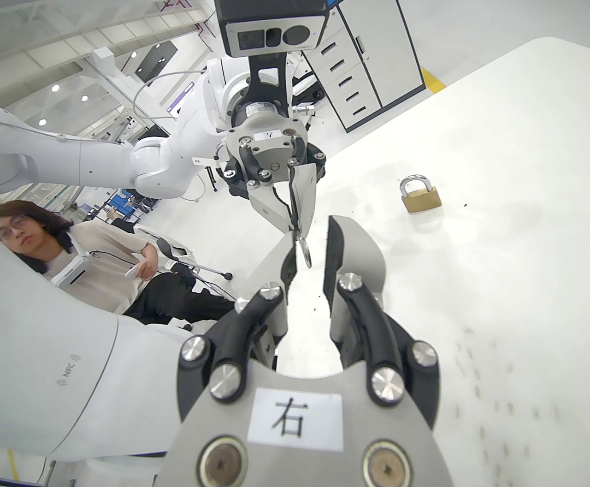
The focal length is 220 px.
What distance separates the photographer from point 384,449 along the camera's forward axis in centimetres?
4.6

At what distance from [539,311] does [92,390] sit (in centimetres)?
52.6

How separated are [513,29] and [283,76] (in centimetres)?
257.5

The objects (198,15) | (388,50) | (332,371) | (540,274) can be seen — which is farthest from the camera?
(198,15)

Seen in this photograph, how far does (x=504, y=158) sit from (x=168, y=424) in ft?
2.07

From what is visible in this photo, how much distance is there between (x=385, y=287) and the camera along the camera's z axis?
0.919 ft

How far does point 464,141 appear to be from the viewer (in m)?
0.33

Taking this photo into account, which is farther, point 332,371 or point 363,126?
point 363,126

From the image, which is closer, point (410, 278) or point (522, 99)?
point (410, 278)

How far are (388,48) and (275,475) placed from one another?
216.6 cm

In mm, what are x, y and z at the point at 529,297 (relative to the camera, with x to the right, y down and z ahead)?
(207, 55, 185)

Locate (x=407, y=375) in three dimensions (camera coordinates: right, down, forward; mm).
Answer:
(31, 40, 62)

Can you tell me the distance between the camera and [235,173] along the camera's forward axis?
7.31 inches

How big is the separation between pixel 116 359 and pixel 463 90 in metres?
0.76

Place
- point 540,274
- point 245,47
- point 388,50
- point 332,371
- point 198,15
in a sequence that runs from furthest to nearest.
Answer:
point 198,15
point 388,50
point 332,371
point 540,274
point 245,47

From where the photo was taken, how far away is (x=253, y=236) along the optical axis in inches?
88.76

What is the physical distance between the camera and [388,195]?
370 millimetres

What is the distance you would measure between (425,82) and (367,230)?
2150 millimetres

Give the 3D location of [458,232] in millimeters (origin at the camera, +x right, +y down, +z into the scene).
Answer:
(192, -4, 260)

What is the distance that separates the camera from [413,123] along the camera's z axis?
0.43m

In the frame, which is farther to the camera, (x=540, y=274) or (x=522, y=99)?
(x=522, y=99)

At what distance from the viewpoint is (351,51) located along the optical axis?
156.6 cm

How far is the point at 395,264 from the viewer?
11.43 inches
